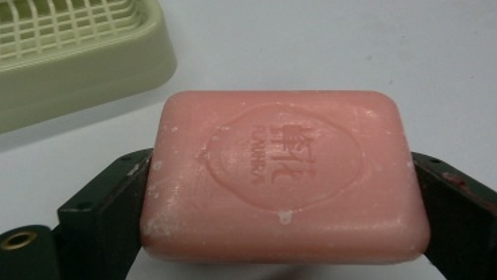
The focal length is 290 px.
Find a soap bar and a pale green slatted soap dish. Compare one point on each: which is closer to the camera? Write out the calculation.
Soap bar: at (282, 182), depth: about 7.4 cm
Pale green slatted soap dish: at (66, 49), depth: about 13.1 cm
Compare the depths: 7.4 < 13.1
Closer: soap bar
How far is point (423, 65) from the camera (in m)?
0.186
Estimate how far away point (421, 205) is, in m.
0.074
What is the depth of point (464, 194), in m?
0.066
